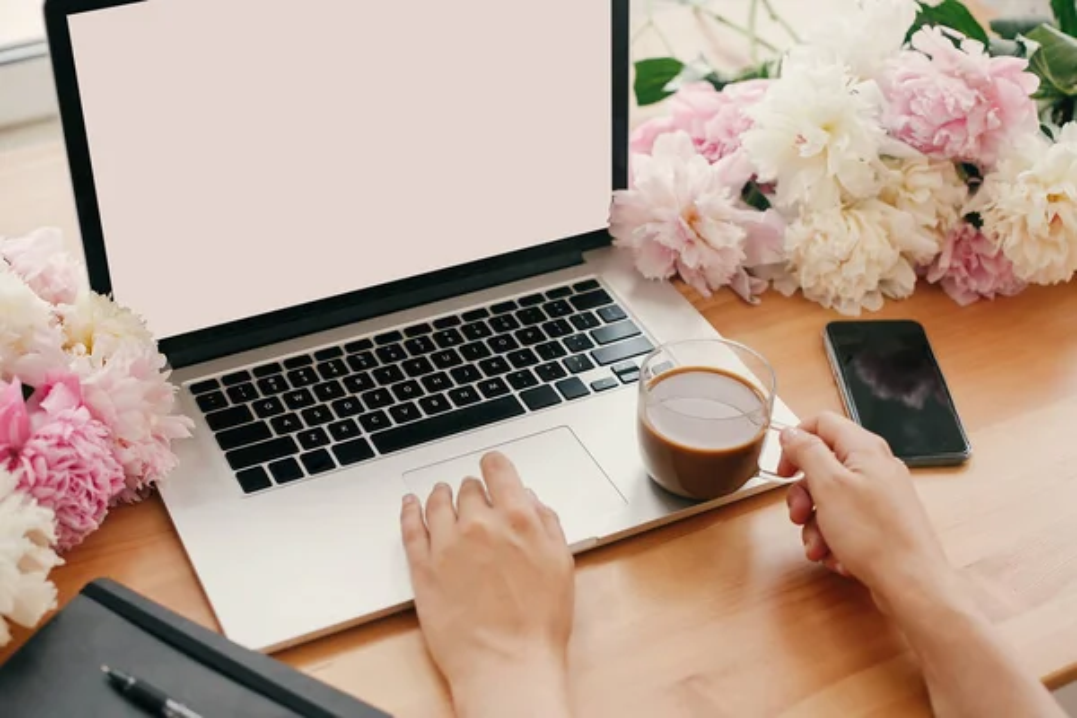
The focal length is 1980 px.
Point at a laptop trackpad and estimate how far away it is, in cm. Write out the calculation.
Position in the image: (542, 476)
Edges: (406, 472), (623, 498)
Size in pixels = √((623 − 406)² + (498 − 472)²) = 219 px
Real size ≈ 12.2 cm
Depth = focal length × real size / size in pixels = 1980 × 12.2 / 219 = 110.3 cm
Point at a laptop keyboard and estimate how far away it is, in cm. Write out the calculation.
Position in the image: (419, 385)
Edges: (214, 435), (638, 327)
Size in pixels = √((638 − 214)² + (435 − 327)²) = 438 px
Real size ≈ 25.4 cm
Depth = focal length × real size / size in pixels = 1980 × 25.4 / 438 = 114.8 cm
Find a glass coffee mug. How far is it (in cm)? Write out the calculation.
Position in the image: (706, 417)
Edges: (704, 340), (708, 499)
Size in pixels = √((708 − 704)² + (499 − 340)²) = 159 px
Real size ≈ 8.7 cm
Depth = focal length × real size / size in pixels = 1980 × 8.7 / 159 = 108.3 cm
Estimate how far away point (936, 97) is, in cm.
121.4
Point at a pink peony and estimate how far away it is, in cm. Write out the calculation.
Position in the image: (695, 219)
Edges: (634, 176), (765, 282)
Size in pixels = √((765 − 634)² + (282 − 176)²) = 169 px
Real size ≈ 10.3 cm
Depth = focal length × real size / size in pixels = 1980 × 10.3 / 169 = 120.7 cm
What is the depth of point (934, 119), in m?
1.221
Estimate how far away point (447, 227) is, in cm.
119.3
